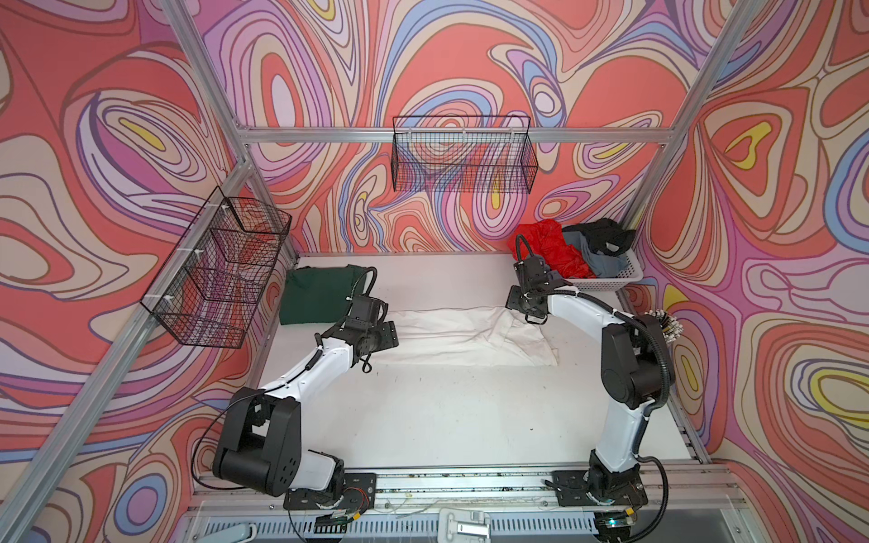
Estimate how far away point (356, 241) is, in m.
1.242
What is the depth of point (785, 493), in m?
0.645
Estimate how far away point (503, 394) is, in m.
0.905
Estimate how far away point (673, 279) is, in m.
0.946
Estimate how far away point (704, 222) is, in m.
0.839
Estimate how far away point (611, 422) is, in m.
0.607
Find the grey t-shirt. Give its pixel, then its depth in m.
(601, 265), 1.076 m
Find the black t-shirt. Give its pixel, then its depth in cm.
(606, 237), 113.5 cm
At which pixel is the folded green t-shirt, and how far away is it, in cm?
(305, 298), 108.7 cm
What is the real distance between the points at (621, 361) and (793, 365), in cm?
39.9
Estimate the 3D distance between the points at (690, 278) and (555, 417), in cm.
51.8
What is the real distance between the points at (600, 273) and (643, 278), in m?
0.123
